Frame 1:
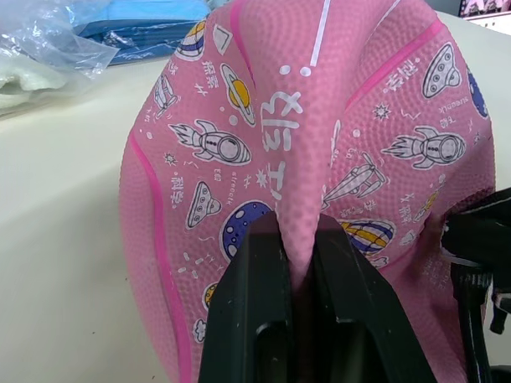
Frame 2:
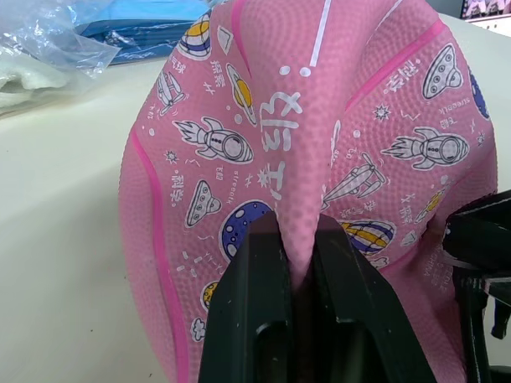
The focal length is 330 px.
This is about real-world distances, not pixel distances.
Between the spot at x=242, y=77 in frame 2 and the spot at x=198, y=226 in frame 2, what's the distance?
It comes to 2.2 inches.
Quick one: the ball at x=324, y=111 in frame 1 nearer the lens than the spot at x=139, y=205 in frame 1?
Yes.
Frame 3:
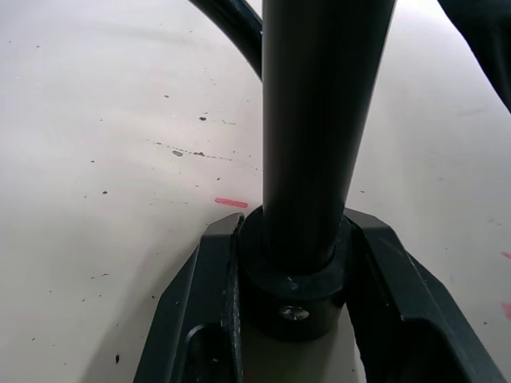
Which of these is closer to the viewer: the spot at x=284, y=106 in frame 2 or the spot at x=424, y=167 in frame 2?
The spot at x=284, y=106 in frame 2 is closer.
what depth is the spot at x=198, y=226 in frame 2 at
4.9 inches from the camera.
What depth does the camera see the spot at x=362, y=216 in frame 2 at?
About 4.6 inches.
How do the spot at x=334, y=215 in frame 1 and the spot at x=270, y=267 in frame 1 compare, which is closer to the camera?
Pretty sure it's the spot at x=270, y=267 in frame 1.
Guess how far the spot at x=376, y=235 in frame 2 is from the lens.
That's 4.7 inches.
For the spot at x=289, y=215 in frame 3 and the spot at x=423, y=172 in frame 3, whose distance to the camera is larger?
The spot at x=423, y=172 in frame 3 sits farther back.
